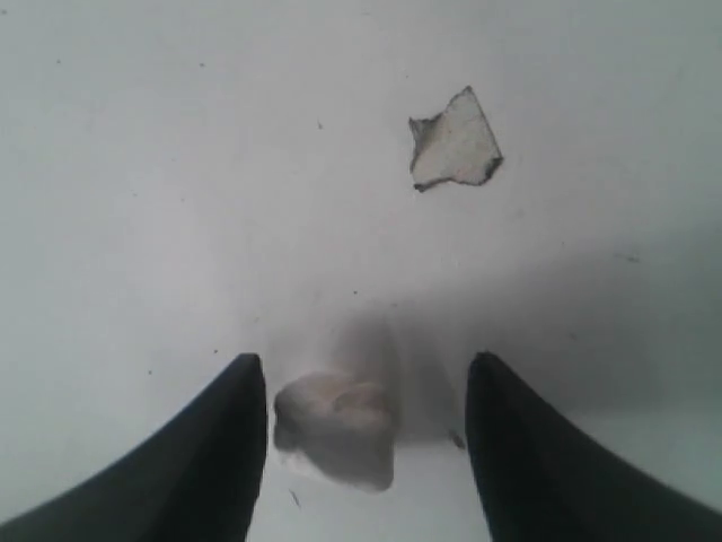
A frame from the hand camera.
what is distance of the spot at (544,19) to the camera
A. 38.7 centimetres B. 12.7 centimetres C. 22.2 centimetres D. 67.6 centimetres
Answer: B
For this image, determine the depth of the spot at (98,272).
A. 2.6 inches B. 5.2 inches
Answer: B
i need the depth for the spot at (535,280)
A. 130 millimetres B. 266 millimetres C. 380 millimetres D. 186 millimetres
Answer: A
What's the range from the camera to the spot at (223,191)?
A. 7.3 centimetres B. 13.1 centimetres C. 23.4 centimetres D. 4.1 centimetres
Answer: B
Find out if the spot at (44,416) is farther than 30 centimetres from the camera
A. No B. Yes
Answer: A
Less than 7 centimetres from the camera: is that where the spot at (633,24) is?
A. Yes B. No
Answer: B
